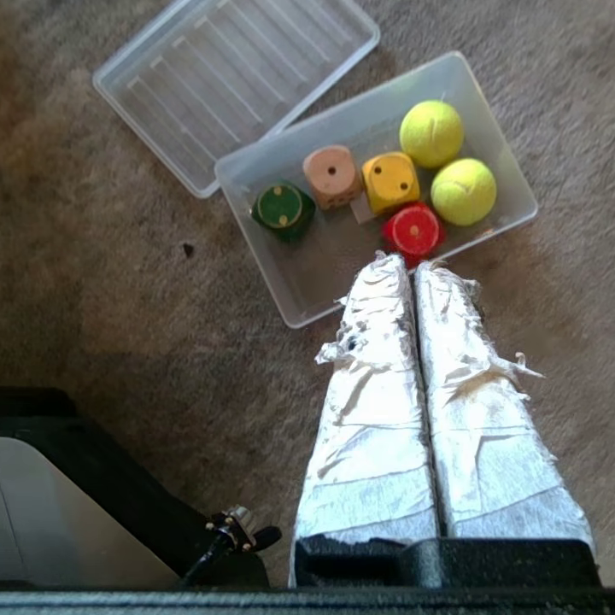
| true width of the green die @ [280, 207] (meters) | 0.058 |
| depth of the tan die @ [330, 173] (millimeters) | 549 |
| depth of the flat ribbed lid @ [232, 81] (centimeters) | 60.5 |
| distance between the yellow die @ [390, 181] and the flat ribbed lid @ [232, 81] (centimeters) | 22.0 |
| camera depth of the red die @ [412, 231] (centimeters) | 54.6 |
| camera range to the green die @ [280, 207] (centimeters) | 54.6 |
